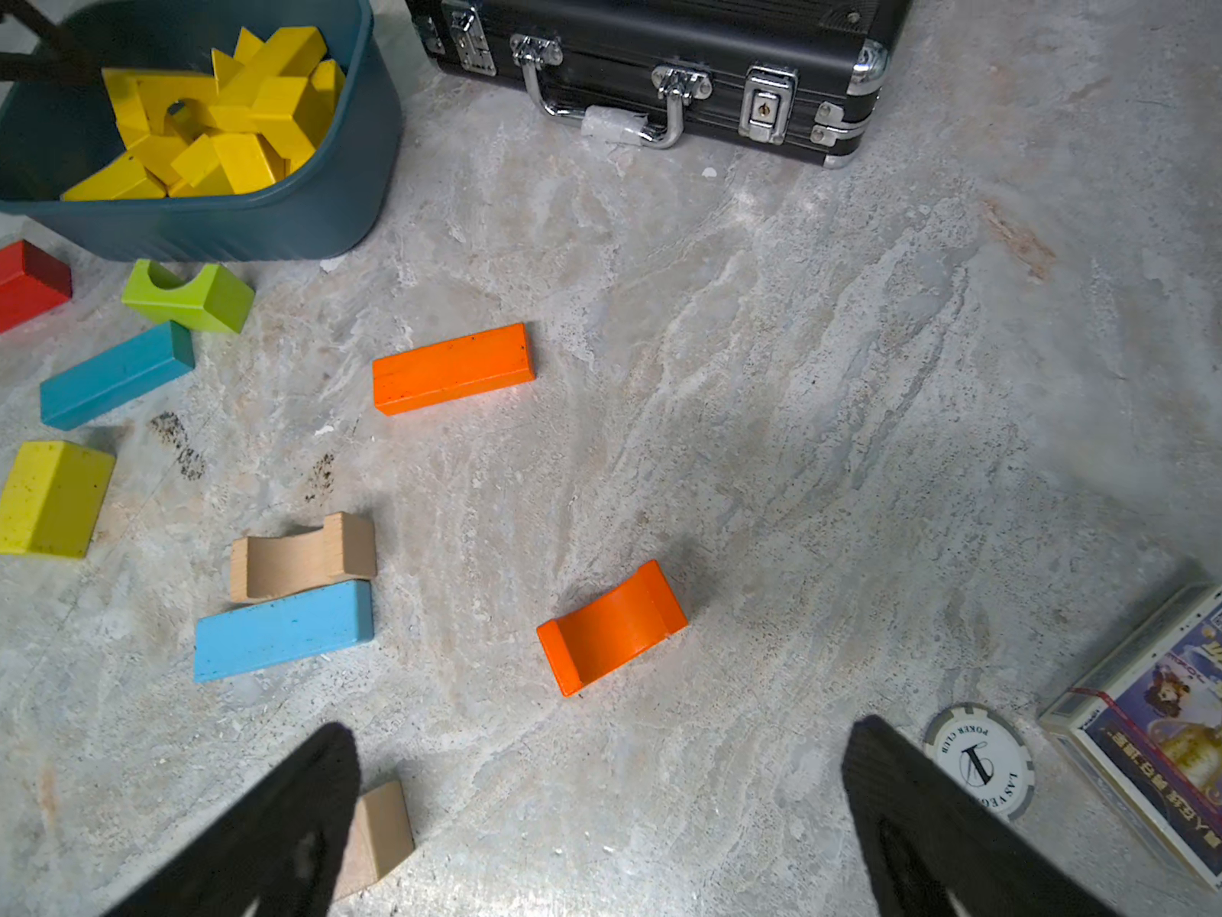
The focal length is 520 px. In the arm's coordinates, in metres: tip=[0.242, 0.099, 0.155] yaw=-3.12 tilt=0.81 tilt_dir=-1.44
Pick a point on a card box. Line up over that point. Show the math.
Card box: pixel (1191, 730)
Going straight down, the gripper lands at: (623, 691)
Offset right in the image ≈ 0.219 m
Offset up in the image ≈ -0.009 m
Image right, in the arm's axes = (cos(yaw), sin(yaw)) = (cos(-3.12), sin(-3.12)) = (-1.000, -0.022)
Image up, in the arm's axes = (-sin(yaw), cos(yaw)) = (0.022, -1.000)
Move = offset right × image right + offset up × image up = 0.219 × (-1.000, -0.022) + (-0.009) × (0.022, -1.000) = (-0.219, 0.004) m
Target = tip + move = (0.242, 0.099) + (-0.219, 0.004) = (0.023, 0.103) m
Length of the move = √((-0.219)² + 0.004²) = 0.219 m
Lined up already (within 0.02 m)? 0.219 ≥ 0.02, so no
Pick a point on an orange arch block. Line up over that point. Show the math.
Orange arch block: pixel (610, 627)
Going straight down, the gripper lands at: (623, 691)
Offset right in the image ≈ -0.005 m
Offset up in the image ≈ 0.026 m
Image right, in the arm's axes = (cos(yaw), sin(yaw)) = (cos(-3.12), sin(-3.12)) = (-1.000, -0.022)
Image up, in the arm's axes = (-sin(yaw), cos(yaw)) = (0.022, -1.000)
Move = offset right × image right + offset up × image up = -0.005 × (-1.000, -0.022) + 0.026 × (0.022, -1.000) = (0.006, -0.026) m
Target = tip + move = (0.242, 0.099) + (0.006, -0.026) = (0.248, 0.073) m
Length of the move = √(0.006² + (-0.026)²) = 0.027 m
Lined up already (within 0.02 m)? 0.027 ≥ 0.02, so no
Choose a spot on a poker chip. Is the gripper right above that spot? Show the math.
Poker chip: pixel (981, 759)
Going straight down, the gripper lands at: (623, 691)
Offset right in the image ≈ 0.148 m
Offset up in the image ≈ -0.021 m
Image right, in the arm's axes = (cos(yaw), sin(yaw)) = (cos(-3.12), sin(-3.12)) = (-1.000, -0.022)
Image up, in the arm's axes = (-sin(yaw), cos(yaw)) = (0.022, -1.000)
Move = offset right × image right + offset up × image up = 0.148 × (-1.000, -0.022) + (-0.021) × (0.022, -1.000) = (-0.148, 0.018) m
Target = tip + move = (0.242, 0.099) + (-0.148, 0.018) = (0.094, 0.117) m
Length of the move = √((-0.148)² + 0.018²) = 0.149 m
Lined up (within 0.02 m)? 0.149 ≥ 0.02, so no
